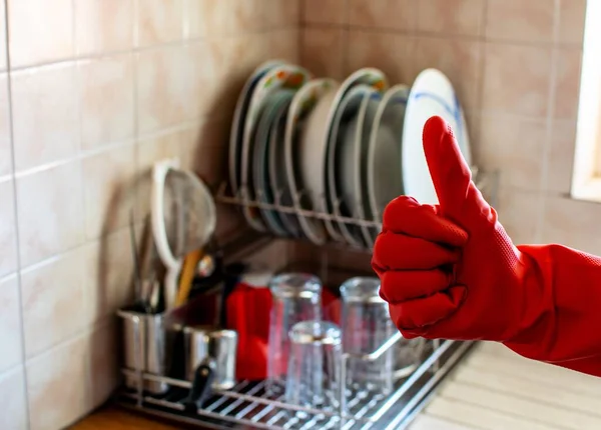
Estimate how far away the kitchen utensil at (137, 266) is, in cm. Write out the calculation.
Opposite edges: (133, 209), (142, 308)
Actual size ~ 13.4 cm
Size in pixels = sqrt((142 - 133)**2 + (308 - 209)**2) = 99 px
Focal length ~ 1360 px
Distance from the camera = focal length * actual size / size in pixels = 1360 * 13.4 / 99 = 184.1 cm
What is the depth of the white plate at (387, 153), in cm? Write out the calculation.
Opposite edges: (387, 90), (380, 222)
Actual size ~ 19.2 cm
Size in pixels = sqrt((387 - 380)**2 + (222 - 90)**2) = 132 px
Distance from the camera = focal length * actual size / size in pixels = 1360 * 19.2 / 132 = 197.8 cm
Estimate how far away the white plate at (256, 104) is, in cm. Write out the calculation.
Opposite edges: (292, 63), (246, 221)
Actual size ~ 24.0 cm
Size in pixels = sqrt((292 - 246)**2 + (221 - 63)**2) = 165 px
Distance from the camera = focal length * actual size / size in pixels = 1360 * 24.0 / 165 = 197.8 cm
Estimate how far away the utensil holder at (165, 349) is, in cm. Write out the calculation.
Opposite edges: (117, 314), (217, 314)
Actual size ~ 13.4 cm
Size in pixels = 217 - 117 = 100 px
Distance from the camera = focal length * actual size / size in pixels = 1360 * 13.4 / 100 = 182.2 cm
